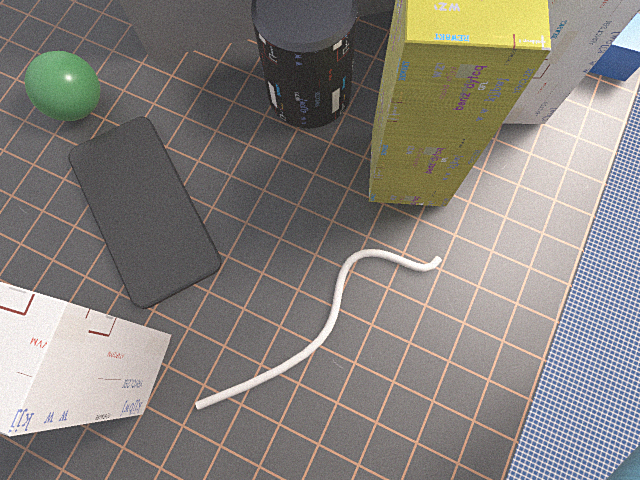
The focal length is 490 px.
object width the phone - 7.6 centimeters
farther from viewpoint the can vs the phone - the phone
